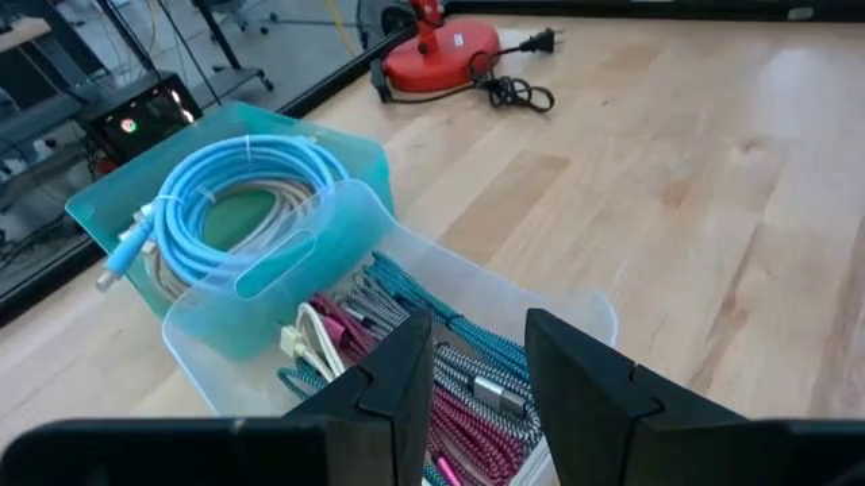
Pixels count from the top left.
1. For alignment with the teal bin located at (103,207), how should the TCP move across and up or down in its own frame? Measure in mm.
Move 328 mm left and 49 mm down.
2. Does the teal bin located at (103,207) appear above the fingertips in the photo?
Yes.
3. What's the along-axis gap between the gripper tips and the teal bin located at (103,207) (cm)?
Something like 30.3 cm.
